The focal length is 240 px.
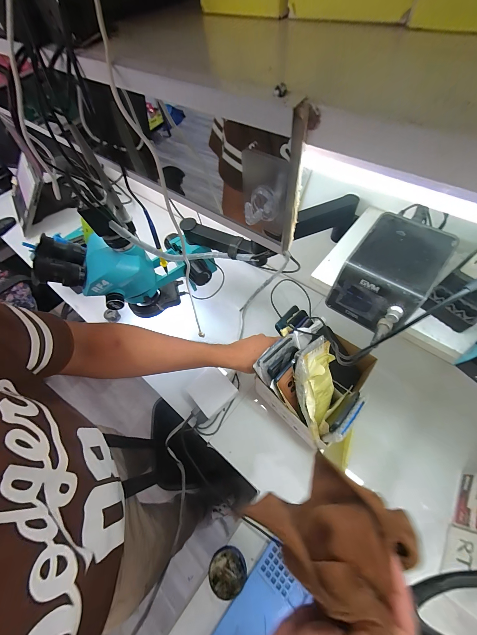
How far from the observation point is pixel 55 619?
173 millimetres

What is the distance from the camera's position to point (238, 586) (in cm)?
39.7

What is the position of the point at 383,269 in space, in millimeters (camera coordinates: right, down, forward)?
(163, -54, 271)

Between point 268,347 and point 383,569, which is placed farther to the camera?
point 268,347

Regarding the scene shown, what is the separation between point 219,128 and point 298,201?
0.37 m

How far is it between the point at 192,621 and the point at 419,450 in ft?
1.60

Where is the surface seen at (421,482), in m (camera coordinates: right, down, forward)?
(0.339, 0.305, 0.449)

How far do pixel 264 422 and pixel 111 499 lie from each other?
314mm

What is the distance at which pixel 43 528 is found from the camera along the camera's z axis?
0.648 ft

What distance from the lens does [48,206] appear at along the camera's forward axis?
958 mm

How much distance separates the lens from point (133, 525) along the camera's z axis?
1.570 feet

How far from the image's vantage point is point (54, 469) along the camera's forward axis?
23.2cm

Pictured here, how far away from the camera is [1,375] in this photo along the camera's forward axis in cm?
23.8

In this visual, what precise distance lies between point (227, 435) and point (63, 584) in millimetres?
359

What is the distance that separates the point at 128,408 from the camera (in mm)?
1311

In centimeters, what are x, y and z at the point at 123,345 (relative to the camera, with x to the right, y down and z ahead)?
(-17.5, 4.2, 37.0)

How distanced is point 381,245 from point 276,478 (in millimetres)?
453

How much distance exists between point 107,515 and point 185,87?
0.55 m

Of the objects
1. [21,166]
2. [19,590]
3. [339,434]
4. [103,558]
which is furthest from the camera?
[21,166]

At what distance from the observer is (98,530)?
277 mm

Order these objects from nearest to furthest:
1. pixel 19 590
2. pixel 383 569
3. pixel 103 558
pixel 19 590 → pixel 383 569 → pixel 103 558

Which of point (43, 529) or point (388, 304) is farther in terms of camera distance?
point (388, 304)

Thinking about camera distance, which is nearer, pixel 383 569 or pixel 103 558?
pixel 383 569
